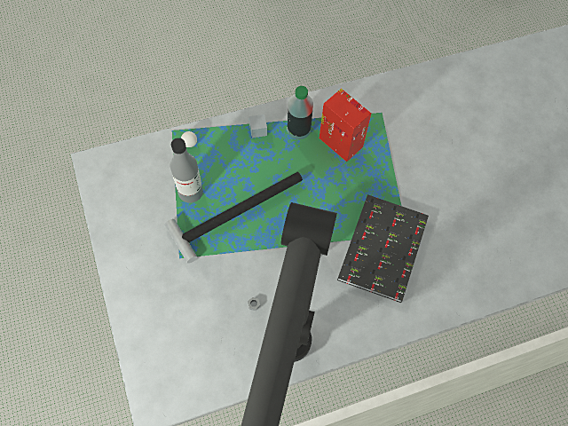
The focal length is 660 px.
(1) depth from camera for the hammer at (224, 216)
Use feet. Format: JSON
Solution: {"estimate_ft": 5}
(2) What's the length of the vector from the box at (343, 124) to the hammer at (224, 216), in feet? Format: JSON
Solution: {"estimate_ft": 1}
(3) Along the viewing direction, how far away is the block at (257, 126), in feet? Format: JSON
Solution: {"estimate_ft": 5}
